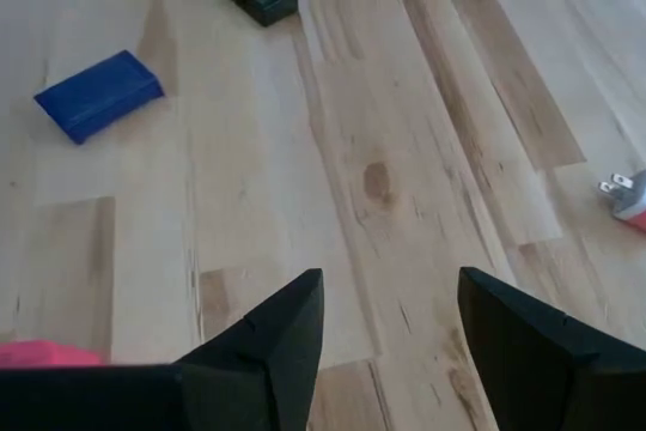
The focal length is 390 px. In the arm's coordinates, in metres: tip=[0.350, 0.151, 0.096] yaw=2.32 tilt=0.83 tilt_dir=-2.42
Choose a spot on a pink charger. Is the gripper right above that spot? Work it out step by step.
Pink charger: at (38, 353)
Spot straight below the gripper: (375, 341)
Offset right in the picture ≈ -0.137 m
Offset up in the picture ≈ -0.014 m
Picture right, in the arm's axes = (cos(yaw), sin(yaw)) = (cos(2.32), sin(2.32)) = (-0.681, 0.732)
Picture up, in the arm's axes = (-sin(yaw), cos(yaw)) = (-0.732, -0.681)
Move = offset right × picture right + offset up × picture up = -0.137 × (-0.681, 0.732) + (-0.014) × (-0.732, -0.681) = (0.104, -0.091) m
Goal = tip + move = (0.350, 0.151) + (0.104, -0.091) = (0.454, 0.060) m
Distance to move = √(0.104² + (-0.091)²) = 0.138 m
Lined up (within 0.02 m)? 0.138 ≥ 0.02, so no
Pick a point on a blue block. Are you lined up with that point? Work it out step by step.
Blue block: at (116, 85)
Spot straight below the gripper: (375, 341)
Offset right in the picture ≈ -0.162 m
Offset up in the picture ≈ 0.147 m
Picture right, in the arm's axes = (cos(yaw), sin(yaw)) = (cos(2.32), sin(2.32)) = (-0.681, 0.732)
Picture up, in the arm's axes = (-sin(yaw), cos(yaw)) = (-0.732, -0.681)
Move = offset right × picture right + offset up × picture up = -0.162 × (-0.681, 0.732) + 0.147 × (-0.732, -0.681) = (0.003, -0.219) m
Goal = tip + move = (0.350, 0.151) + (0.003, -0.219) = (0.353, -0.068) m
Distance to move = √(0.003² + (-0.219)²) = 0.219 m
Lined up (within 0.02 m)? 0.219 ≥ 0.02, so no
